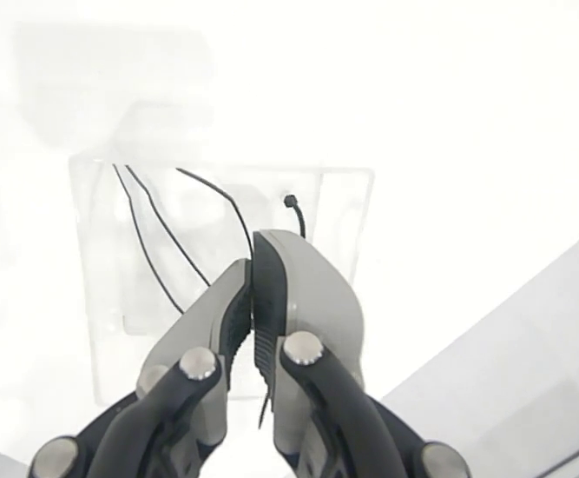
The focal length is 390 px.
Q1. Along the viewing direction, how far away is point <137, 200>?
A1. The camera is 15.3 cm from point <137, 200>.

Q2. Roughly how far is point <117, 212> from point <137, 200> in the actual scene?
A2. Around 1.0 cm.

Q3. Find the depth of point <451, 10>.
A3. Roughly 15.6 cm from the viewpoint.

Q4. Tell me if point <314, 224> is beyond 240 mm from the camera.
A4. no

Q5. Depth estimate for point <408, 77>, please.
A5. 16.1 cm.

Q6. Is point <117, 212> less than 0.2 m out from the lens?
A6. yes

